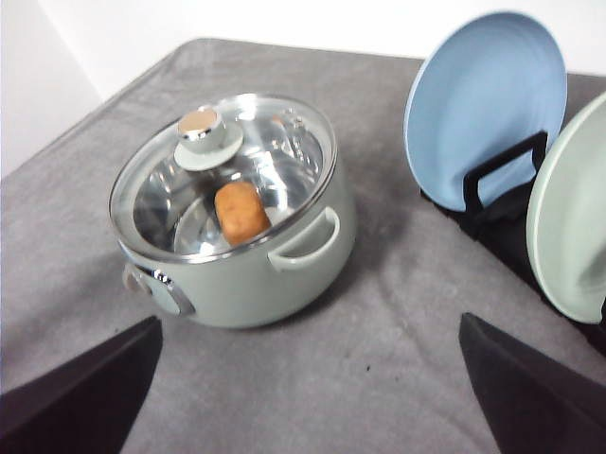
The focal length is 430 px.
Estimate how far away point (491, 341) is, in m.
0.106
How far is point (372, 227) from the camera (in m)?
0.520
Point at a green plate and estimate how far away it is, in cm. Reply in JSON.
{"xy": [573, 227], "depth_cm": 36.6}
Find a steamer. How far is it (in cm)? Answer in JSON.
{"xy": [237, 255], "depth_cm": 35.9}
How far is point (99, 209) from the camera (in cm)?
66.9
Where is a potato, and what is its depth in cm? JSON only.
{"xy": [239, 213], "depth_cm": 45.0}
